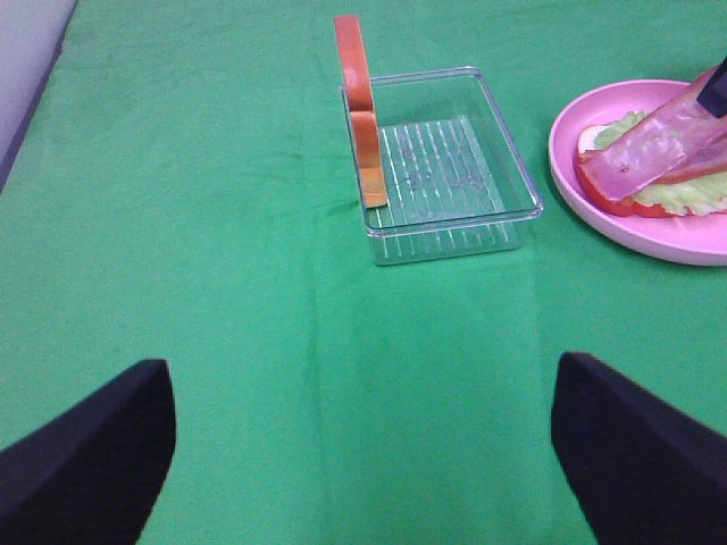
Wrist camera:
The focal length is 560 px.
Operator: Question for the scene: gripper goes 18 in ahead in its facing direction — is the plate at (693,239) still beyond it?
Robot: No
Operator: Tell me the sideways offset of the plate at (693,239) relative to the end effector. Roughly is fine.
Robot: Right 26 cm
